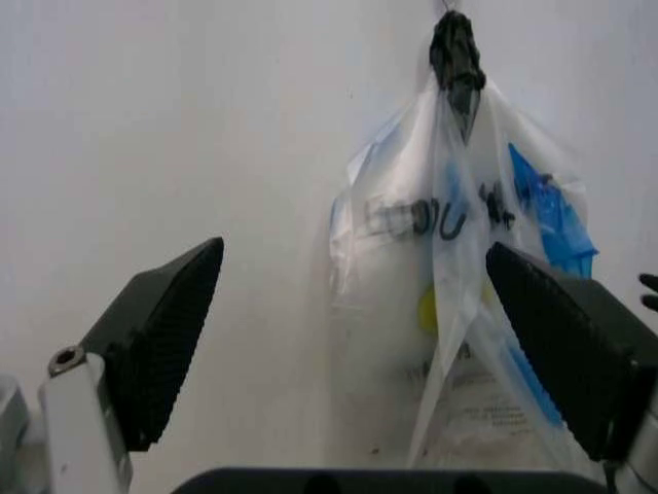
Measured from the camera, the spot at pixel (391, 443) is 39.5 cm away.
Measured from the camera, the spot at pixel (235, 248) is 38.6 cm away.
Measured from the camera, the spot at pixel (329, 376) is 43.8 cm away.
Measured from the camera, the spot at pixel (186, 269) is 10.0 cm away.
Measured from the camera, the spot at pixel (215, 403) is 40.6 cm away.
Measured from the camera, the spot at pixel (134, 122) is 34.2 cm away.
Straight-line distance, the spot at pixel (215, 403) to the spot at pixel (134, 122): 25.4 cm.
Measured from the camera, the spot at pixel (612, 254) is 55.1 cm away.
